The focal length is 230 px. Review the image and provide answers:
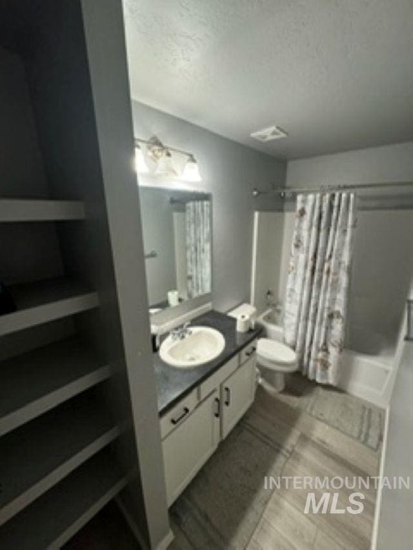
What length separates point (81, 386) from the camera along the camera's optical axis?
810mm

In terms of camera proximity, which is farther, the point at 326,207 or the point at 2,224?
the point at 326,207

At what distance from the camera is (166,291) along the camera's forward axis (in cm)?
176

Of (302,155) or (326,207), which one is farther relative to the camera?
(302,155)

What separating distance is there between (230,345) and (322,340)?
3.72 feet

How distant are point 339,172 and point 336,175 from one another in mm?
38

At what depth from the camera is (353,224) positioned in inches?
76.9

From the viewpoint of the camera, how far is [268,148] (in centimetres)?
229

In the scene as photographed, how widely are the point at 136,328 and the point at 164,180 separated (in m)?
1.14

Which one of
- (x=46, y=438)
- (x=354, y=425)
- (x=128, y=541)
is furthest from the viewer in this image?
(x=354, y=425)

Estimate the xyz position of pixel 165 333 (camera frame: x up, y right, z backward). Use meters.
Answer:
(-0.44, -0.31, -1.75)

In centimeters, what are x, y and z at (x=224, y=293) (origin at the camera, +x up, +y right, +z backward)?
(-18, 17, -227)

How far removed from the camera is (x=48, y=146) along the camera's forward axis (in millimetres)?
846

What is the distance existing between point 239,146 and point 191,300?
1467 millimetres

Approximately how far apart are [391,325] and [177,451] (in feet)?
7.96

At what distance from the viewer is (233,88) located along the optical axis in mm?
1232

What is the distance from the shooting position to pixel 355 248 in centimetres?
251

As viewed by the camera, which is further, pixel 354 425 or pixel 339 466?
pixel 354 425

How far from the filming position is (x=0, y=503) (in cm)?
71

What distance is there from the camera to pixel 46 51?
0.71 metres

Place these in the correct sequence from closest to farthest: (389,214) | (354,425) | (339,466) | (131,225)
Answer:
(131,225) < (339,466) < (354,425) < (389,214)

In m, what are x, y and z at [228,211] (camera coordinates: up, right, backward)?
(0.58, 0.20, -2.11)

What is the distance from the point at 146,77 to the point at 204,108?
1.42ft
